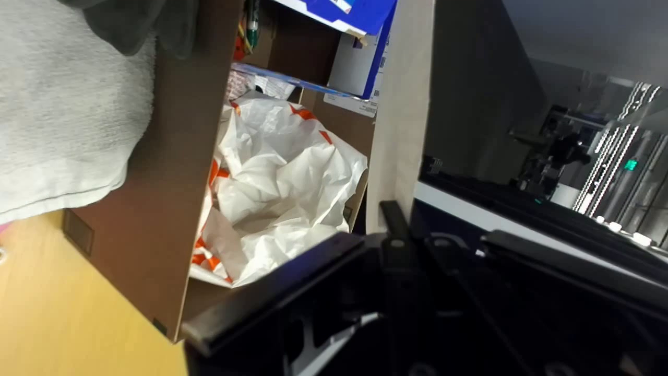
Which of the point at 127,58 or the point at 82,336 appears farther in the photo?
the point at 82,336

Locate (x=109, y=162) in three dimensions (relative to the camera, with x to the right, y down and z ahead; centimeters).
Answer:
(-21.0, -2.5, 36.0)

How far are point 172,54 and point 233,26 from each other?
7.8cm

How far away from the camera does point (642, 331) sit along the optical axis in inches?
3.63

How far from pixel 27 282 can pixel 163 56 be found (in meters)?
0.381

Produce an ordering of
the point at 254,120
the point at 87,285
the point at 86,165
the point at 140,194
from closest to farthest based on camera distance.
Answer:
1. the point at 86,165
2. the point at 140,194
3. the point at 254,120
4. the point at 87,285

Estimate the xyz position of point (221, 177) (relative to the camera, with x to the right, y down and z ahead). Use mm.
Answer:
(-146, -15, 498)

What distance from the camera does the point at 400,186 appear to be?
0.539ft

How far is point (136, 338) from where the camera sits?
0.711 meters

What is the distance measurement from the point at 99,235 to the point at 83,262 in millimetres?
141

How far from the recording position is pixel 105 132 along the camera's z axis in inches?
13.81

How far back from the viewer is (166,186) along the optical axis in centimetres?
38.3

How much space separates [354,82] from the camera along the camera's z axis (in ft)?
1.732

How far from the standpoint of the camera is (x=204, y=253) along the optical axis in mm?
469

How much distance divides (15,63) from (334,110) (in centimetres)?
41.0

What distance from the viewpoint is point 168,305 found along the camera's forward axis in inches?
15.87

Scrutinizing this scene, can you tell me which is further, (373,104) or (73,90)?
(373,104)

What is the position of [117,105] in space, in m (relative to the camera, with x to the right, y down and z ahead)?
(-0.198, -0.076, 0.353)

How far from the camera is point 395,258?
116 millimetres

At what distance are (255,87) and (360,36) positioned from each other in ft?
0.507

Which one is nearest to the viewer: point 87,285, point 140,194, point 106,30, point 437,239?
point 437,239

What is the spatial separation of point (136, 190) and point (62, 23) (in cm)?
17.2
